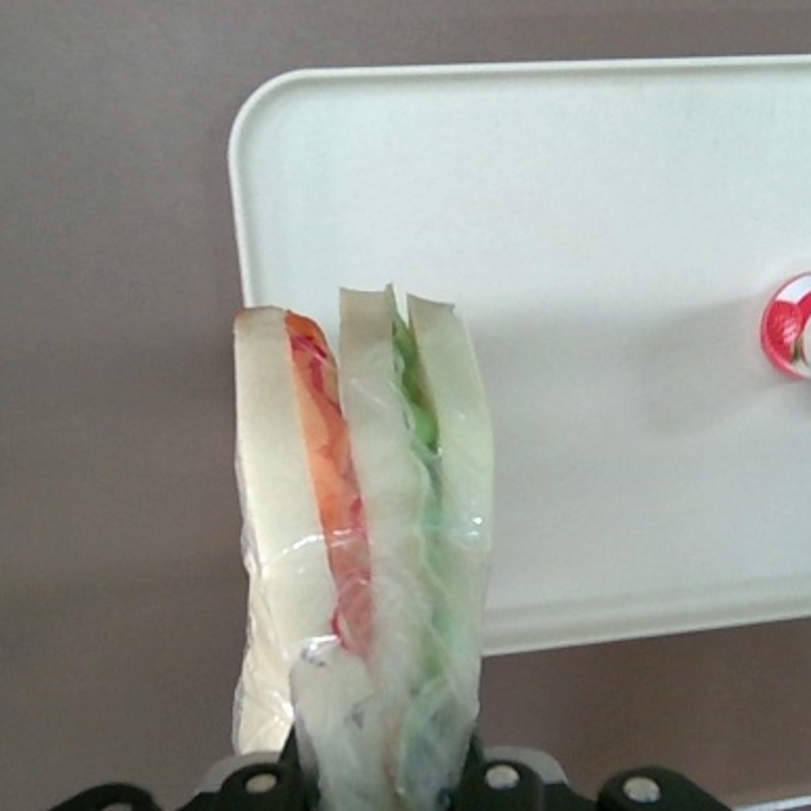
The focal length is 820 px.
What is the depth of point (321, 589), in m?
0.127
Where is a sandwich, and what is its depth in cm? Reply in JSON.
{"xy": [367, 594], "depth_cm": 12.4}
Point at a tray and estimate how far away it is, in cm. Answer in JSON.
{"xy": [642, 172], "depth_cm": 33.9}
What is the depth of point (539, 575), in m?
0.384
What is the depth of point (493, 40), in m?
0.320
